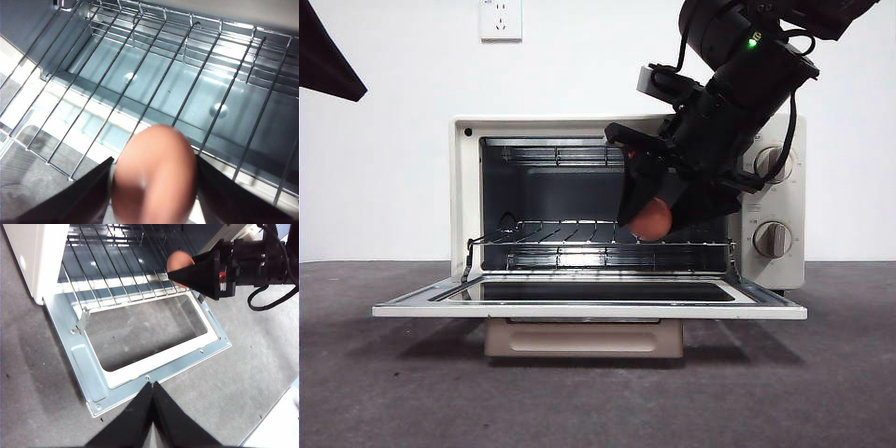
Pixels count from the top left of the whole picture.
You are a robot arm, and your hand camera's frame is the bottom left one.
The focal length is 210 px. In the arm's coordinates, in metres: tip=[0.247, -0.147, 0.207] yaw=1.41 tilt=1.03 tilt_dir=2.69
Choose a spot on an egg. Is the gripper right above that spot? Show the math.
Egg: at (178, 261)
Where the gripper would land: (88, 438)
Gap right in the image ≈ 0.076 m
Gap up in the image ≈ 0.243 m
Image right, in the arm's axes = (cos(yaw), sin(yaw)) = (cos(1.41), sin(1.41)) = (0.160, 0.987)
Image up, in the arm's axes = (-sin(yaw), cos(yaw)) = (-0.987, 0.160)
Move = gap right × image right + gap up × image up = 0.076 × (0.160, 0.987) + 0.243 × (-0.987, 0.160) = (-0.228, 0.114) m
Goal = tip + move = (0.247, -0.147) + (-0.228, 0.114) = (0.019, -0.033) m
Length of the move = √((-0.228)² + 0.114²) = 0.255 m
Lined up (within 0.02 m)? 0.255 ≥ 0.02, so no
